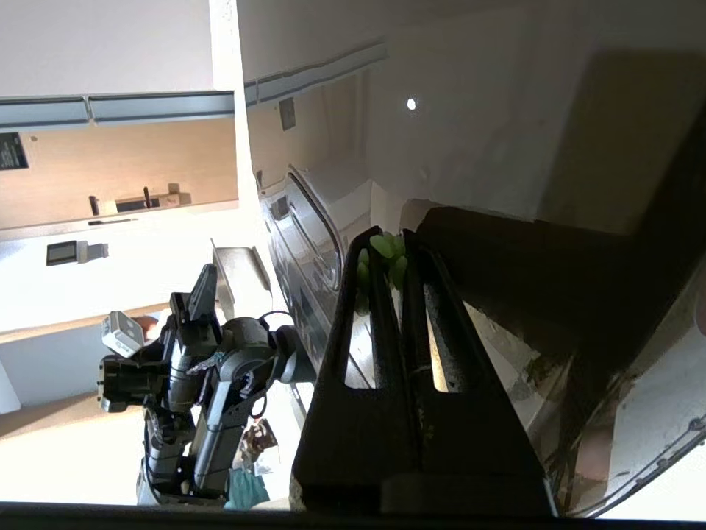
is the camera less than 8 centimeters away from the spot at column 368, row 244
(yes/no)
no
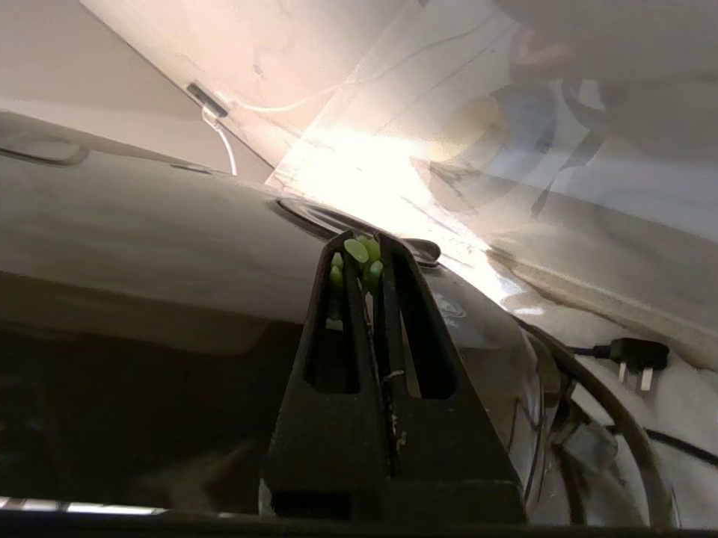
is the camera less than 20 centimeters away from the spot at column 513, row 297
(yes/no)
no
